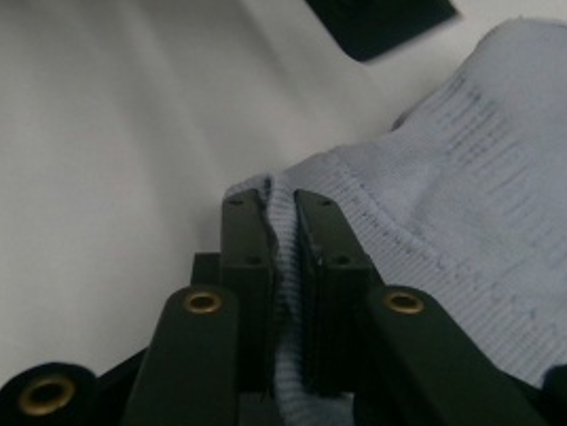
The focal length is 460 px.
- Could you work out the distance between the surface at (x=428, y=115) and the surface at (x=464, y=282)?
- 0.059 m.
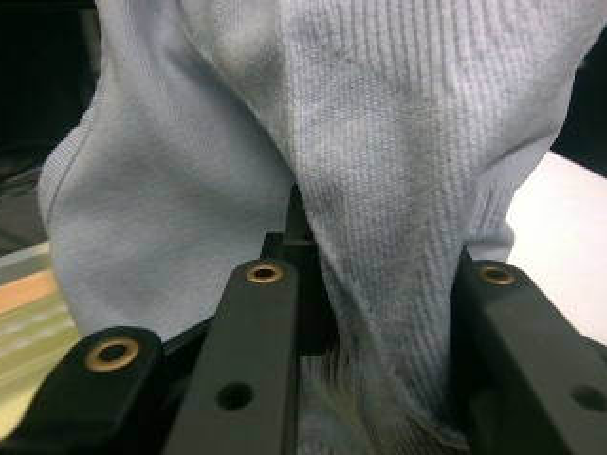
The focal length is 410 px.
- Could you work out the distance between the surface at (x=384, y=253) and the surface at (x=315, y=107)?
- 0.031 m.
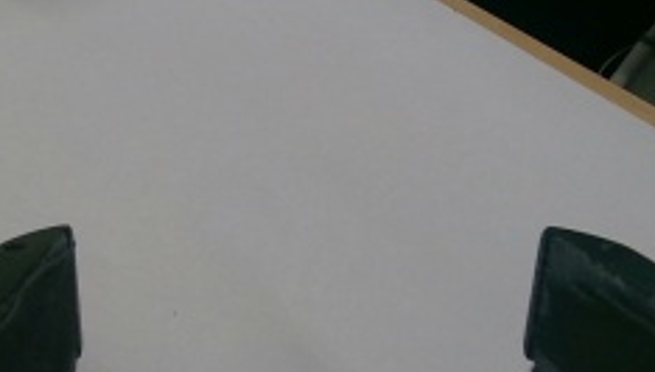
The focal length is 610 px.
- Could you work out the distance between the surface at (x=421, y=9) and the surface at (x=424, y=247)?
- 0.252 m.
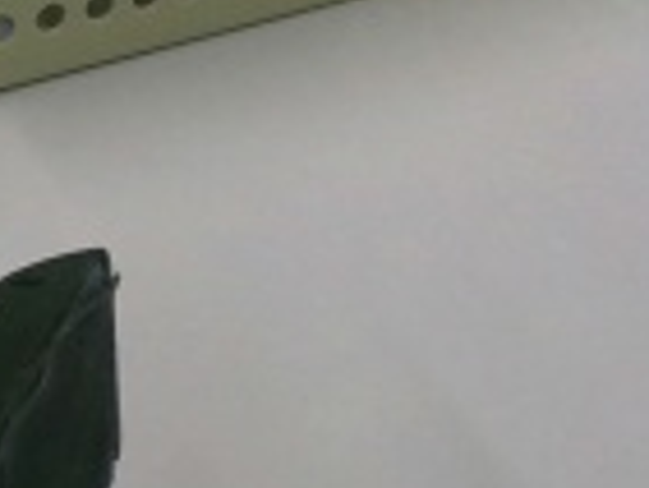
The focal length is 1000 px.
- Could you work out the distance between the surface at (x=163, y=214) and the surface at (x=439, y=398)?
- 0.086 m.
